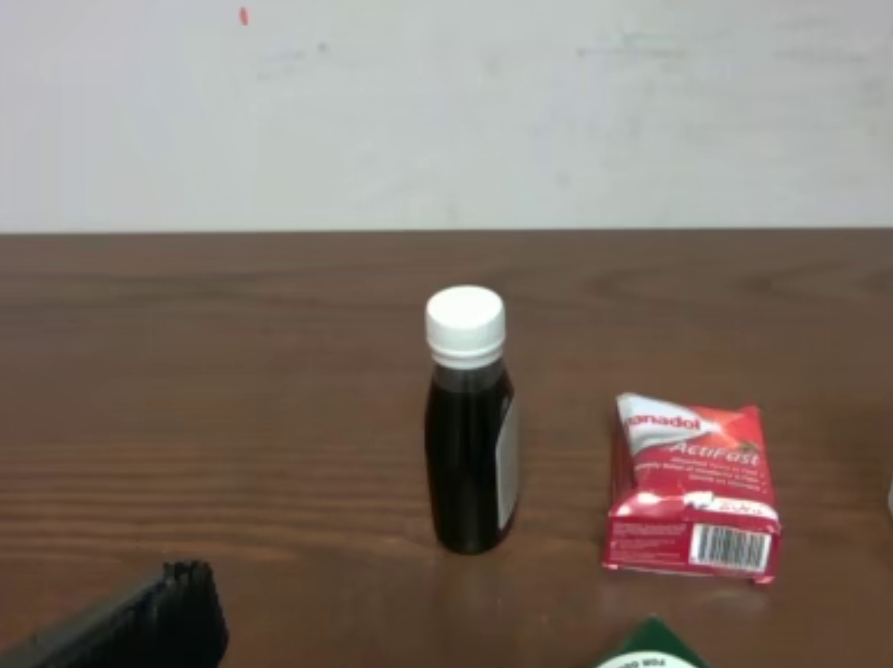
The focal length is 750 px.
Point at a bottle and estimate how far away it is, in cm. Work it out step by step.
Position in the image: (471, 453)
Edges: (425, 420), (515, 420)
Span in pixels = 515 - 425 = 90 px
Actual span ≈ 3.6 cm
Depth = focal length × actual span / span in pixels = 750 × 3.6 / 90 = 30.0 cm
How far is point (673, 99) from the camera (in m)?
0.564
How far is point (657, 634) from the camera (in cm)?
26.4
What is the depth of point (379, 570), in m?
0.315
